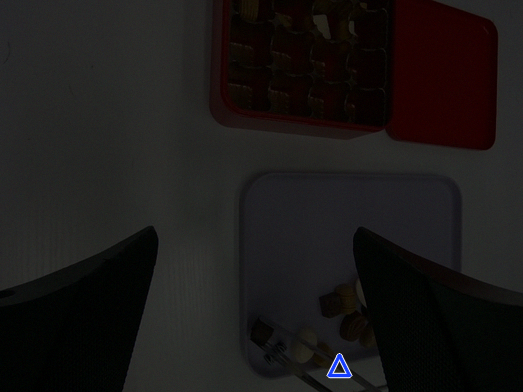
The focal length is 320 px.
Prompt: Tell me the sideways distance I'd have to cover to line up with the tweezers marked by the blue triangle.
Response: 9.2 cm right

